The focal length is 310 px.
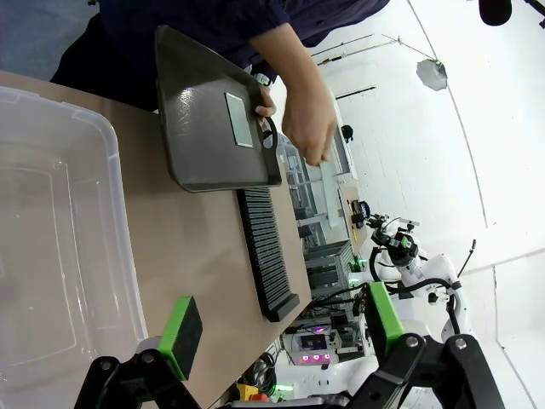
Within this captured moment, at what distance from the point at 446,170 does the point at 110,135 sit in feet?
14.530

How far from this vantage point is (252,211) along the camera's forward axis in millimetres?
846

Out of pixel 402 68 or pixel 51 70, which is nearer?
pixel 51 70

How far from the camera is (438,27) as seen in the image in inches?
142.87

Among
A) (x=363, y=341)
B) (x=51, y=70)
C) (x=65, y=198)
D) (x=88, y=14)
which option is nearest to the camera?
(x=65, y=198)

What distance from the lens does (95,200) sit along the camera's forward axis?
1.152 ft

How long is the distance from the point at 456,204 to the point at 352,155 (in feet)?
5.542

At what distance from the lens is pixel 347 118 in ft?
14.257

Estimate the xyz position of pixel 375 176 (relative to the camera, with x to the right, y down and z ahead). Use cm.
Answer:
(147.4, -46.3, 426.9)

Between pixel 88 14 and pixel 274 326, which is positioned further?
pixel 88 14

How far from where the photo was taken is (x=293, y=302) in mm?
912

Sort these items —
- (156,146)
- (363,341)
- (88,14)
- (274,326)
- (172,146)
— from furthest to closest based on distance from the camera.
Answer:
(363,341) → (88,14) → (274,326) → (156,146) → (172,146)

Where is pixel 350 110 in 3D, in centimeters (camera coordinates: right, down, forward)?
(115.0, -146.1, 432.4)

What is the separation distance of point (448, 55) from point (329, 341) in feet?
13.702

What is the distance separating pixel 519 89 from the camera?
10.574 ft

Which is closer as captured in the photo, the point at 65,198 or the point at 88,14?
the point at 65,198

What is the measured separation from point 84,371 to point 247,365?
441 mm

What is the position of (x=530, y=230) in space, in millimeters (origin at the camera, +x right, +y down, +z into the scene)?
(3747, 314, 3367)

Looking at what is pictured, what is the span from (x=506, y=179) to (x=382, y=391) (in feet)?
15.629

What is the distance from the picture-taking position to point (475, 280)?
3763mm

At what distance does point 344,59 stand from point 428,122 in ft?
5.234

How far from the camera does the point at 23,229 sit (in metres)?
0.286

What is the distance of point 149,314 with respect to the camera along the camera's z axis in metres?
0.455
